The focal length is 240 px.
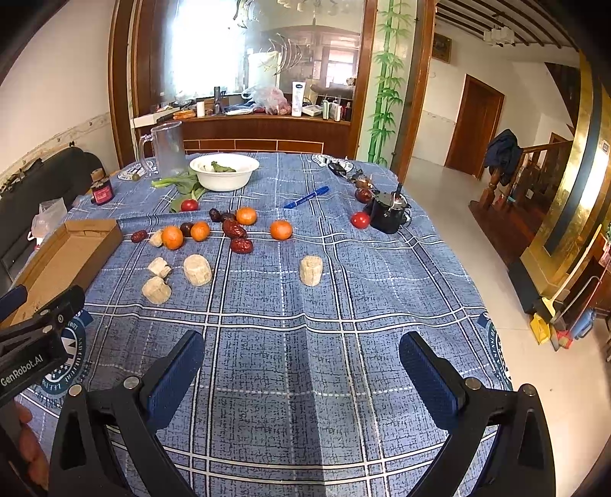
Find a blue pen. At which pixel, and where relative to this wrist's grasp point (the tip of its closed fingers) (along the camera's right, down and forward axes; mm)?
[306, 197], offset (9, -168, 325)

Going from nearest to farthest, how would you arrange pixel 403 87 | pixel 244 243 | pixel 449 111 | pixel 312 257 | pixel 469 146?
pixel 312 257
pixel 244 243
pixel 403 87
pixel 449 111
pixel 469 146

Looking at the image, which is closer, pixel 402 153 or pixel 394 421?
pixel 394 421

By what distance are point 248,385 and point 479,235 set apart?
2.631 meters

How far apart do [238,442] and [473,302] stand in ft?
1.091

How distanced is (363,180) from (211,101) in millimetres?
958

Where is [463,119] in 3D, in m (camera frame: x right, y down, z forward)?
(3.002, -2.675, 2.960)

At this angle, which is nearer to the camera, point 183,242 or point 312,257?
point 312,257

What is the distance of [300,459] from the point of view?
0.471 feet

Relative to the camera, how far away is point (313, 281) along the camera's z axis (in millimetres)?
289

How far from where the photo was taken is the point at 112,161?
1.110 m

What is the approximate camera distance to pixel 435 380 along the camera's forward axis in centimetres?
6.7

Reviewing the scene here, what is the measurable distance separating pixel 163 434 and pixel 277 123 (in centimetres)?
105.5

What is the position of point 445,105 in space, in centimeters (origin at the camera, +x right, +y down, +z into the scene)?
(260.8, -287.9, 294.4)

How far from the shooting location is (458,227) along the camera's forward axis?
78.99 inches

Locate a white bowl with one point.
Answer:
(224,171)

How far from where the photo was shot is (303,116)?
2.898 feet

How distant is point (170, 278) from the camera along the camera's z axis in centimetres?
28.0

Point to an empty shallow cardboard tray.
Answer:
[65, 256]

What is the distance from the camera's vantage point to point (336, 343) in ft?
0.775
